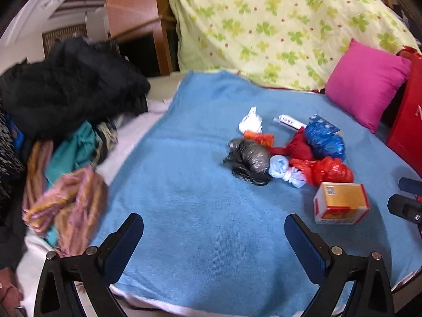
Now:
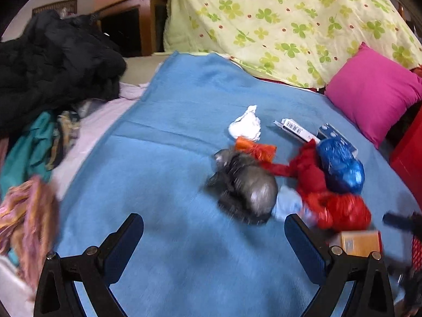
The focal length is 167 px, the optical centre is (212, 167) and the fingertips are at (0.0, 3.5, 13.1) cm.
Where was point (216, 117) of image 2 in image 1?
[229, 120]
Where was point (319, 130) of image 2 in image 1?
[309, 120]
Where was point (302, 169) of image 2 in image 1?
[293, 147]
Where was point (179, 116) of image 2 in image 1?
[200, 121]
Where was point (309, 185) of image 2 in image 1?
[299, 156]
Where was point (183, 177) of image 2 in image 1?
[207, 159]
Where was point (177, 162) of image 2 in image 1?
[202, 150]
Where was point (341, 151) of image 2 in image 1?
[321, 129]
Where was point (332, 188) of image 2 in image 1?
[318, 157]
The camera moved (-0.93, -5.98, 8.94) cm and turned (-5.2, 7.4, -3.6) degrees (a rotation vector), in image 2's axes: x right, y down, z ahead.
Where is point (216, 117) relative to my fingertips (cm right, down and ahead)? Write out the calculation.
Same point in image 1: (229, 120)
Lens distortion: small
With the camera's turn undone = (229, 120) rotated by (5.2, -7.4, 3.6) degrees = (211, 104)
Shift in y = 104 - 117 = -13 px
Pixels from centre = 104 - 167 = -63 px
Depth = (focal length * move down - pixels from centre * move ahead) / shift = (167 * (-5.98) - (-63) * 8.94) / (-13) = (-998.66 - (-563.22)) / (-13) = -435.44 / (-13) = 33.5 cm
Right of the camera ~ 0.8 cm
Down from the camera ~ -10.2 cm
From the fingertips = (right, down, depth) - fingertips = (0.8, -10.2, 33.5) - (0.0, 3.5, 13.1) = (0.8, -13.7, 20.4) cm
Is that point where the fingertips would close? no
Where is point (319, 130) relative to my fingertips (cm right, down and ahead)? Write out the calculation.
Same point in image 1: (309, 120)
Lens distortion: noticeable, but triangulation still works here
With the camera's turn undone = (309, 120) rotated by (5.2, -7.4, 3.6) degrees = (287, 112)
Shift in x = 287 - 319 = -32 px
Pixels from centre = 287 - 212 = 75 px
Depth = (focal length * move right - pixels from centre * move ahead) / shift = (167 * (-0.93) - 75 * 8.94) / (-32) = (-155.31 - 670.5) / (-32) = -825.81 / (-32) = 25.8 cm
Right of the camera ~ 19.8 cm
Down from the camera ~ -6.7 cm
From the fingertips = (right, down, depth) - fingertips = (19.8, -6.7, 25.8) - (0.0, 3.5, 13.1) = (19.8, -10.2, 12.7) cm
Is that point where the fingertips would close? no
